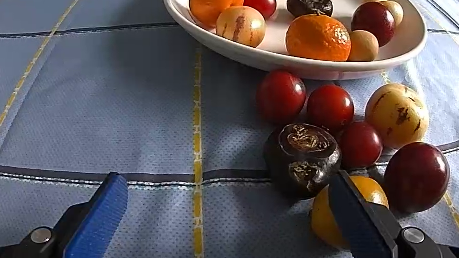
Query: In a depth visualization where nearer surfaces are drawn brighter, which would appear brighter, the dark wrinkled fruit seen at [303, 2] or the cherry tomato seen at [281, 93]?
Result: the cherry tomato
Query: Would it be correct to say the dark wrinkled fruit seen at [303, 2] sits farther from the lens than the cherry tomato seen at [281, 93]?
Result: yes
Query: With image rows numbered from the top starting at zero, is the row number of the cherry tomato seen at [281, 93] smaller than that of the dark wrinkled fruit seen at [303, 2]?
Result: no
